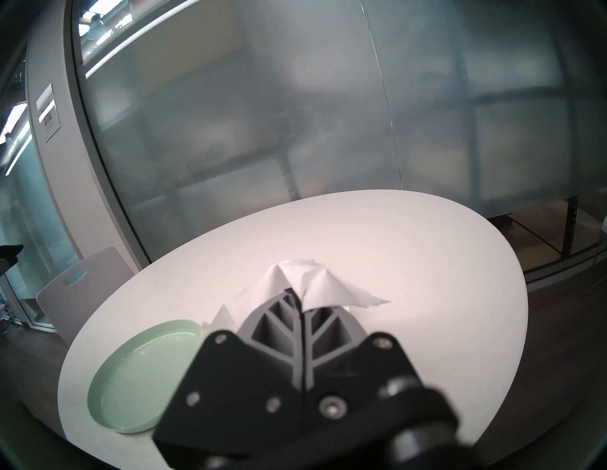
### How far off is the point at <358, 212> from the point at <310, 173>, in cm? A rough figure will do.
Somewhere around 39 cm.

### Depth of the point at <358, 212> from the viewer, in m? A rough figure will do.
Roughly 0.65 m from the viewpoint.

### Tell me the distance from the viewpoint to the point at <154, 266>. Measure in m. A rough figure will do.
0.72 m.

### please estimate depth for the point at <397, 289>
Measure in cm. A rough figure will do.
Roughly 32 cm from the viewpoint.

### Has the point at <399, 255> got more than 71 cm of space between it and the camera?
No.

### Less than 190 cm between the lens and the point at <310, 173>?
Yes.

